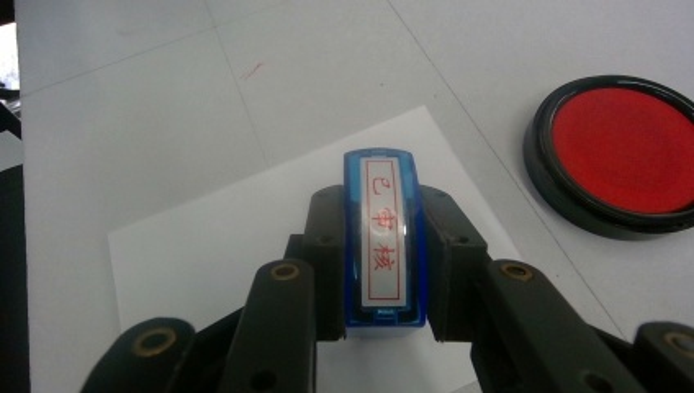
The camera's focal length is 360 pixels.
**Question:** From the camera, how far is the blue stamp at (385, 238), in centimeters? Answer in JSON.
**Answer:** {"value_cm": 8.8}

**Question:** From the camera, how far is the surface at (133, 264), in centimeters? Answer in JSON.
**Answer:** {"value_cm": 14.3}

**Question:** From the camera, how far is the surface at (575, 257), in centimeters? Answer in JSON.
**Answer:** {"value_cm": 13.2}

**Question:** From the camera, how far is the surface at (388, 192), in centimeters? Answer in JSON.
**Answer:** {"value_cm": 9.3}

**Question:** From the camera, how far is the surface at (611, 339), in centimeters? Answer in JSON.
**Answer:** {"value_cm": 6.3}

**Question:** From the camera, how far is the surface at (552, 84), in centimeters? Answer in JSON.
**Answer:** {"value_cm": 16.4}

